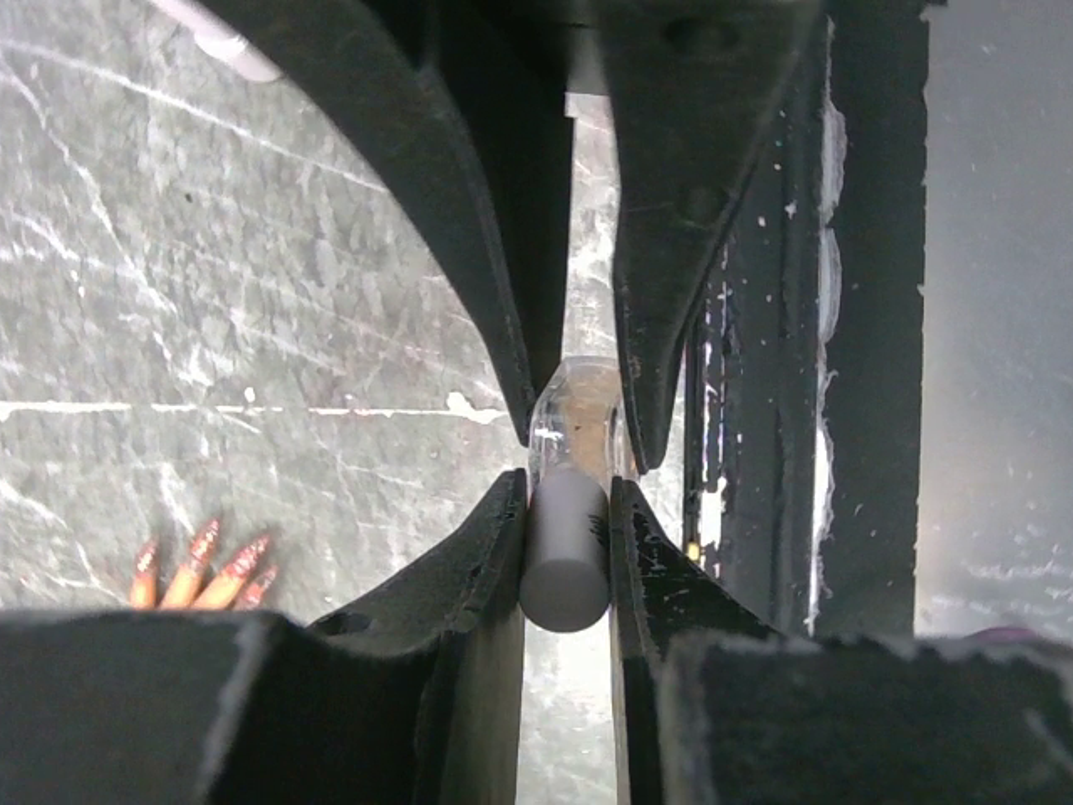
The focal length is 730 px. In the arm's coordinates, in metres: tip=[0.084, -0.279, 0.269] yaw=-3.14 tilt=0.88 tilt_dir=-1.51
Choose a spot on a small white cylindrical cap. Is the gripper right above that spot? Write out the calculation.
Small white cylindrical cap: pixel (565, 545)
Going straight down, the gripper lands at: (577, 491)
Error right in the image ≈ 0.002 m
Error up in the image ≈ -0.005 m
Image right, in the arm's axes = (cos(yaw), sin(yaw)) = (cos(-3.14), sin(-3.14)) = (-1.000, -0.002)
Image up, in the arm's axes = (-sin(yaw), cos(yaw)) = (0.002, -1.000)
Move = error right × image right + error up × image up = 0.002 × (-1.000, -0.002) + (-0.005) × (0.002, -1.000) = (-0.002, 0.005) m
New position = tip + move = (0.084, -0.279) + (-0.002, 0.005) = (0.082, -0.274) m
Length of the move = √((-0.002)² + 0.005²) = 0.005 m
Lined up (within 0.02 m)? 0.005 < 0.02, so yes
